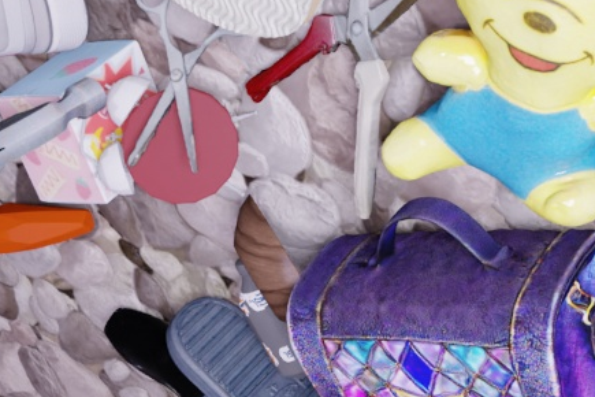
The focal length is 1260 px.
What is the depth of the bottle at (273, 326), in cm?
101.9
